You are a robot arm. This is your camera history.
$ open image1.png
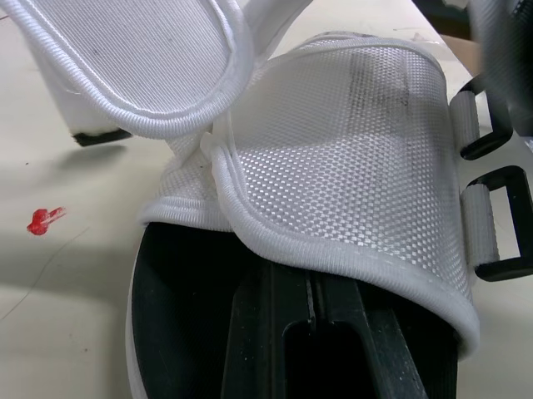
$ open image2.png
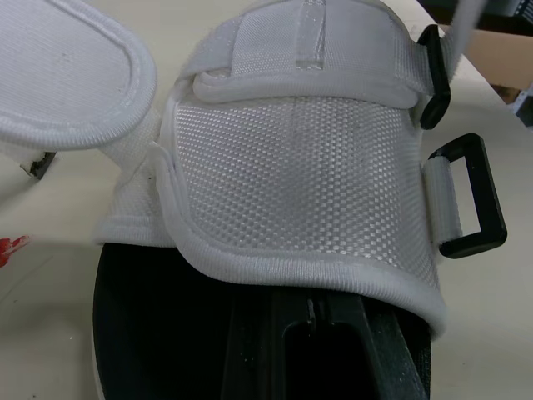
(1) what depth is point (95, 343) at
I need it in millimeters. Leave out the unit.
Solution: 92
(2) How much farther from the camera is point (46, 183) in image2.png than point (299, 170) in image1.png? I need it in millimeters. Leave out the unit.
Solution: 66
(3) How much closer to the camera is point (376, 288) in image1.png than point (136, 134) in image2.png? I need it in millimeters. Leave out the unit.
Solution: 32
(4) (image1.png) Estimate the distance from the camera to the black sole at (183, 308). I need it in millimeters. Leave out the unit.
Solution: 94
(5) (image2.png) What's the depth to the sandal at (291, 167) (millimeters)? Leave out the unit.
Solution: 77
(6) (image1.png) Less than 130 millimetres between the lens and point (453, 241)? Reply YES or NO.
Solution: YES
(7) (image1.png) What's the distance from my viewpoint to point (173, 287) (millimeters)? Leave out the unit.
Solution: 96
